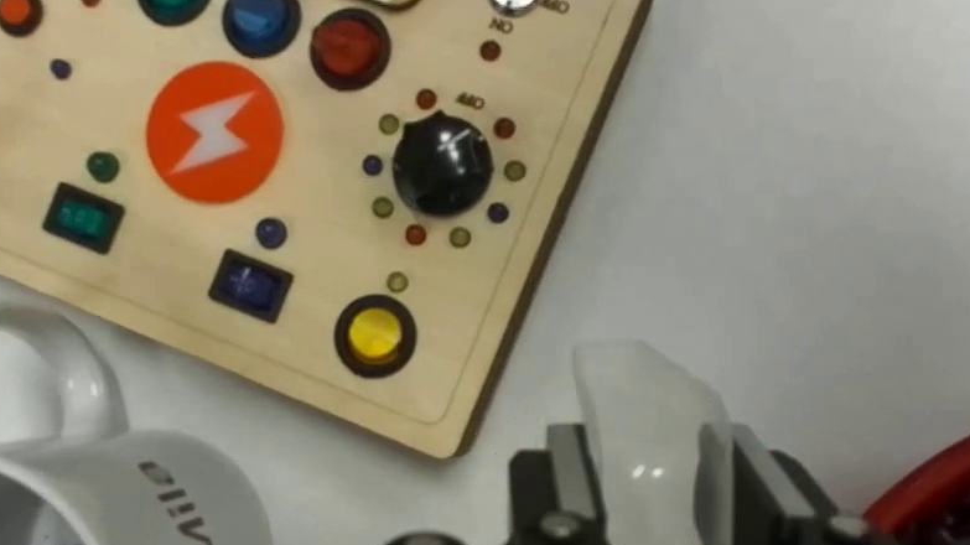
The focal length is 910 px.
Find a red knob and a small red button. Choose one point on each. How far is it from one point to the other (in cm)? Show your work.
Red knob: pixel (349, 47), depth ≈ 24.5 cm
Small red button: pixel (20, 11), depth ≈ 26.1 cm
Difference across the image ≈ 9.8 cm
Depth difference = 26.1 - 24.5 = 1.6 cm
Total distance = sqrt(difference across the image^2 + depth difference^2) = sqrt(9.8^2 + 1.6^2) = 9.9 cm
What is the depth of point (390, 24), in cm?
24.9
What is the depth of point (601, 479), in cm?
16.2
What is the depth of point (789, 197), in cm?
26.5
